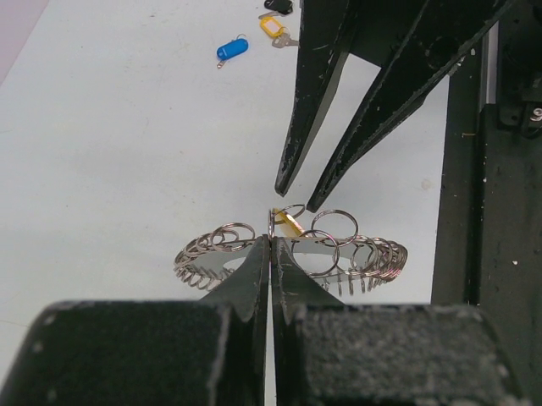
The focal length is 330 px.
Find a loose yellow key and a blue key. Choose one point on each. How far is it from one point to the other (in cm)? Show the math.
Loose yellow key: pixel (273, 28), depth ~ 48.7 cm
Blue key: pixel (230, 49), depth ~ 48.1 cm
Difference across the image ~ 7.1 cm
Depth difference = 48.7 - 48.1 = 0.6 cm
Distance = sqrt(difference across the image**2 + depth difference**2) = sqrt(7.1**2 + 0.6**2) = 7.1 cm
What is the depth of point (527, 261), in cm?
32.1
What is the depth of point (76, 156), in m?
0.48
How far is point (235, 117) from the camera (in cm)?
45.0
